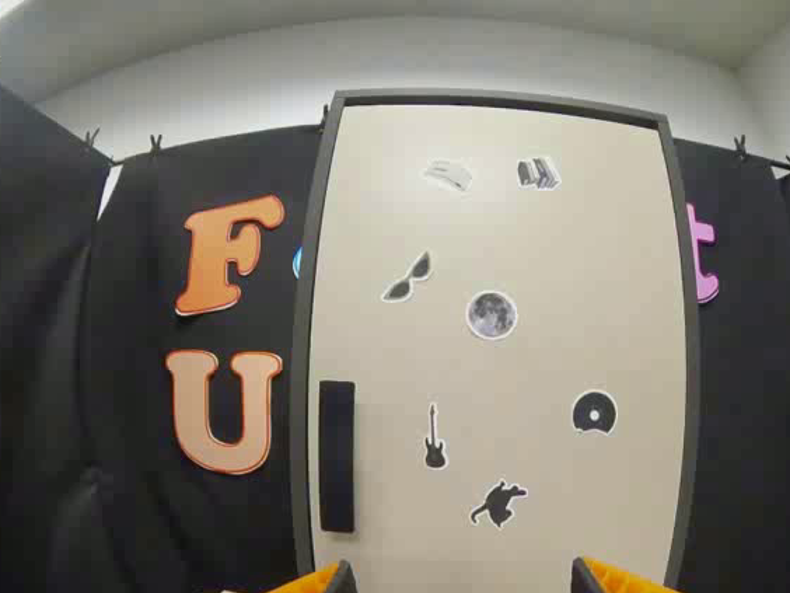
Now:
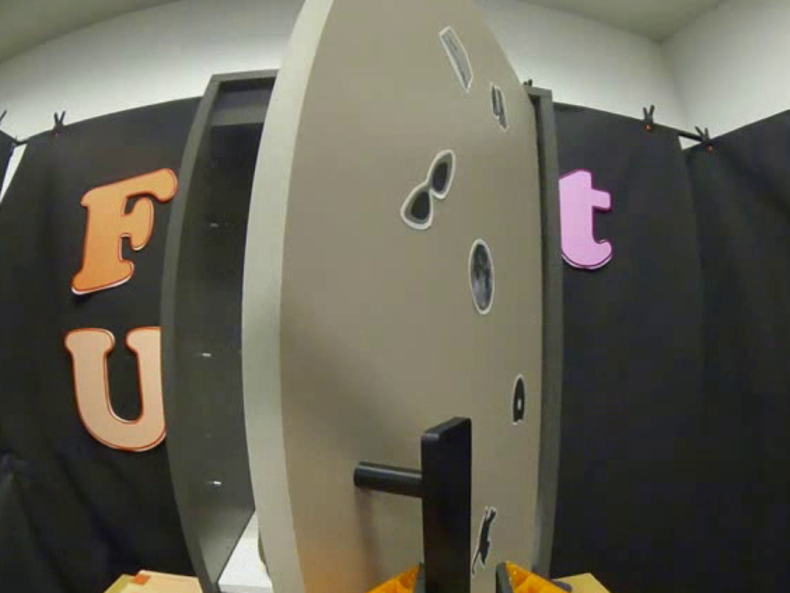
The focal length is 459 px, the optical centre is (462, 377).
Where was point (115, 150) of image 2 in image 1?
[215, 176]
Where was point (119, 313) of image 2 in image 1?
[224, 336]
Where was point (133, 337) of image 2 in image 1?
[238, 361]
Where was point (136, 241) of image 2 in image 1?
[243, 267]
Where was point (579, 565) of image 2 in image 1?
out of view
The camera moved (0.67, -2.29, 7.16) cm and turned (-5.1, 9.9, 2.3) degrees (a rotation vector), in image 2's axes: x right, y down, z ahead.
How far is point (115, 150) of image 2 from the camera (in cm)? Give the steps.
Same point in image 1: (215, 176)
Lens distortion: too large to triangulate
Depth by eye ≈ 67.8 cm
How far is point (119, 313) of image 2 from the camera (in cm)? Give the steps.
Same point in image 1: (224, 336)
Lens distortion: too large to triangulate
Depth by eye ≈ 72.8 cm
